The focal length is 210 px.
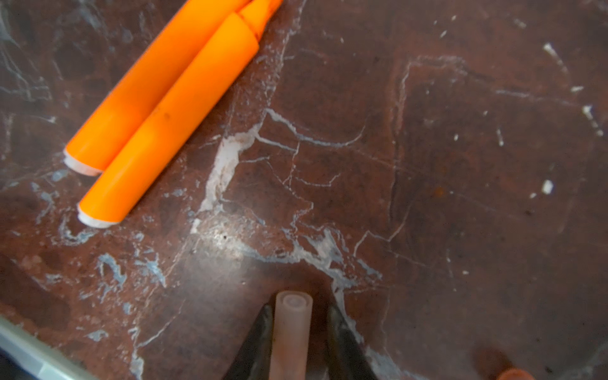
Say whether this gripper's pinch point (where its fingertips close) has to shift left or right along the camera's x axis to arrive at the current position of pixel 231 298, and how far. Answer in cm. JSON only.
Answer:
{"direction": "left", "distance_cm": 2.9}

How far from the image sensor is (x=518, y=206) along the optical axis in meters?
0.09

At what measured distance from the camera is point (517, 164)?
0.09 m

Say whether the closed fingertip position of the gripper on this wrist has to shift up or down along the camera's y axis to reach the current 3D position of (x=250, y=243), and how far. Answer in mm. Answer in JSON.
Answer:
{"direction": "up", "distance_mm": 28}

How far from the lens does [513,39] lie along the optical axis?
0.09 metres

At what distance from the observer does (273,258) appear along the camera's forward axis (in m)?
0.10

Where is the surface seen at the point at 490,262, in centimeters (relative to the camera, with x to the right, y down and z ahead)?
(8.6, 2.9, 9.4)

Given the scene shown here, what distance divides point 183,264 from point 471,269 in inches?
5.10

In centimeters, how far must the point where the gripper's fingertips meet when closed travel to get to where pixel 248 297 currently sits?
2.2

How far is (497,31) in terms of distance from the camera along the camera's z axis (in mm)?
91

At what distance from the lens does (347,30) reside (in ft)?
0.30

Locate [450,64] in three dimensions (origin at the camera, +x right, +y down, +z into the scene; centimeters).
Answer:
(6.7, -5.1, 9.2)

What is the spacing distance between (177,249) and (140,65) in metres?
0.07

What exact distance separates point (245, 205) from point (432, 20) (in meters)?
0.11

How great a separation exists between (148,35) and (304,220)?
105 mm

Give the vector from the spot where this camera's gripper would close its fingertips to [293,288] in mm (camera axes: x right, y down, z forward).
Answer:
(0, -9, 3)

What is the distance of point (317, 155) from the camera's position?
0.10 m

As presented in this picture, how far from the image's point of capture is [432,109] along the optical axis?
0.09 meters

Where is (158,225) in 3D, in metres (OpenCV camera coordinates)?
(-0.063, 0.014, 0.099)

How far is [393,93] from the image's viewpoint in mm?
93

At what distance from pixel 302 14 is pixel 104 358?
0.17 m
